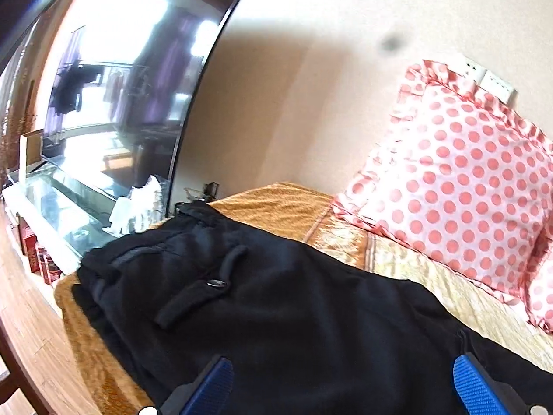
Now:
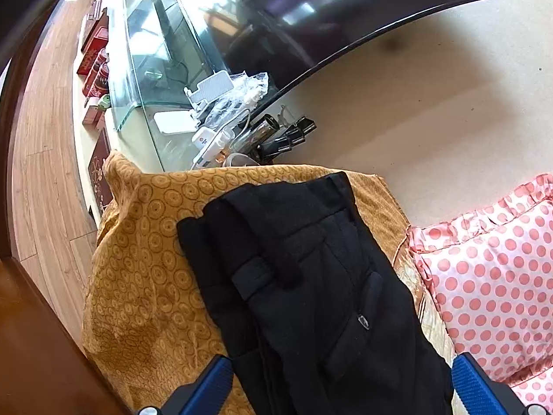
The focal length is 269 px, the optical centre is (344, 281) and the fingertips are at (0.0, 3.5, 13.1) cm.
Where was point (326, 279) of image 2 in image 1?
[149, 268]
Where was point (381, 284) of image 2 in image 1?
[238, 251]
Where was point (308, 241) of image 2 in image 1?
[134, 253]
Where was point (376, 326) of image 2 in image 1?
[241, 282]
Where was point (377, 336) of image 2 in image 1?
[244, 289]
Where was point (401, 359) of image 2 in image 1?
[299, 298]
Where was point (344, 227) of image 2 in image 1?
[198, 233]
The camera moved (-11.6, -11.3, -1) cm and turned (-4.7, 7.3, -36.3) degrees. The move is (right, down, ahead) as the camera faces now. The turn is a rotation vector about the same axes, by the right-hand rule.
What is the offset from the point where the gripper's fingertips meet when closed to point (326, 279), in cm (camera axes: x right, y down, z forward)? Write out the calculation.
Match in image 1: (149, 268)
Lens distortion: too large to triangulate
Depth by eye ≈ 15.9 cm
Right of the camera = (x − centre x) × depth / focal length = (326 − 344) × 15.9 / 269 = -1.1 cm
Down from the camera = (y − centre y) × depth / focal length = (279 − 281) × 15.9 / 269 = -0.1 cm
Offset = (right, down, depth) − fingertips = (-1.1, -0.1, 15.9) − (0.0, 3.5, 13.1) = (-1.1, -3.6, 2.8) cm
Would the fingertips close on that exact spot? no
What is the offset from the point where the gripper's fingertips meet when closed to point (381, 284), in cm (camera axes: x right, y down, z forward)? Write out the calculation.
Match in image 1: (238, 251)
Lens distortion: small
Corrected for the turn = (238, 251) rotated by (4.7, -7.3, 36.3) degrees = (245, 155)
Shift in x = 245 − 381 = -136 px
Pixels from centre = 245 − 344 = -99 px
Depth = (focal length × move right − pixels from centre × move ahead) / shift = (269 × (-11.6) − (-99) × (-1)) / (-136) = (-3120.4 − 99) / (-136) = -3219.4 / (-136) = 23.7 cm
Right of the camera = (x − centre x) × depth / focal length = (381 − 344) × 23.7 / 269 = 3.3 cm
Down from the camera = (y − centre y) × depth / focal length = (284 − 281) × 23.7 / 269 = 0.3 cm
Offset = (right, down, depth) − fingertips = (3.3, 0.3, 23.7) − (0.0, 3.5, 13.1) = (3.3, -3.2, 10.6) cm
Would the fingertips close on that exact spot? no
